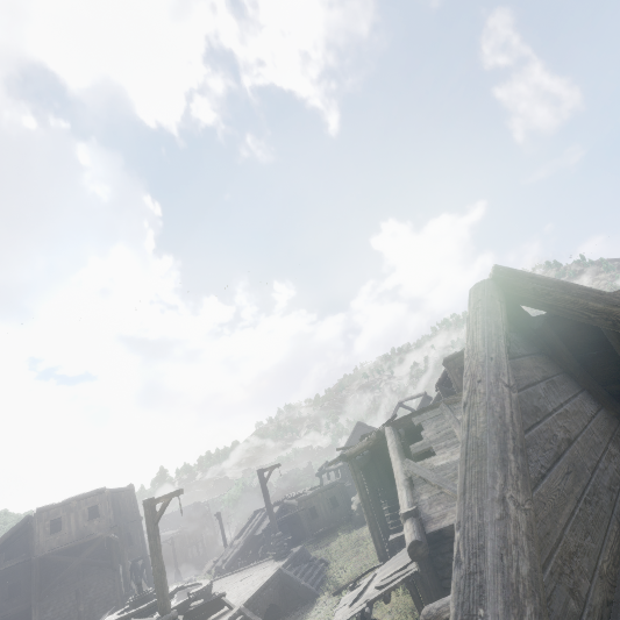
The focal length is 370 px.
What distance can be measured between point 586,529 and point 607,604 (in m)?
0.56

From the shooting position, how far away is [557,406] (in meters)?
4.53

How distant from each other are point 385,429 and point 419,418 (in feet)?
5.14

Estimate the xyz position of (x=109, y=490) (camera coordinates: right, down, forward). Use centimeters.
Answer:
(-1691, 1530, 3309)

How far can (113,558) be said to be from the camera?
30.2 metres

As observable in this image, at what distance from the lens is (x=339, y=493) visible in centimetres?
3536

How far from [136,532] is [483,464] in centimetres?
3804

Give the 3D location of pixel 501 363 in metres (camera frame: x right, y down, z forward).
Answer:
(1.76, 0.49, 3.35)

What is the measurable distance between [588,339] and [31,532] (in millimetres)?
37950

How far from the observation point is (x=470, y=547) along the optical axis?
2085 millimetres

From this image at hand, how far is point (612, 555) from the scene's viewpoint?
331cm

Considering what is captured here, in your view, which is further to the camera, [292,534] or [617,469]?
[292,534]

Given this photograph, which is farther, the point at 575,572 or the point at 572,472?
the point at 572,472

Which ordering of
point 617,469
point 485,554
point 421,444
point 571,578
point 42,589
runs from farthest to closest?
point 42,589
point 421,444
point 617,469
point 571,578
point 485,554

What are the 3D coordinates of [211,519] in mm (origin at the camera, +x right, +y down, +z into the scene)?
(-20856, 44662, 82479)

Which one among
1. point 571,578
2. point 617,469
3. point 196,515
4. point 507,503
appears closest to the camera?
point 507,503

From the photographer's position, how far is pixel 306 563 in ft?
71.6

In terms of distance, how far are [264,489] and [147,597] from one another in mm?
7253

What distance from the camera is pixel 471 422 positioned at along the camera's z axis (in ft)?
9.46

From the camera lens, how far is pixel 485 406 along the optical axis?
292cm

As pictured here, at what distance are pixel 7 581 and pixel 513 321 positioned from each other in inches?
1577

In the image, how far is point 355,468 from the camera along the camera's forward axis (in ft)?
53.4

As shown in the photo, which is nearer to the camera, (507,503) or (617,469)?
(507,503)
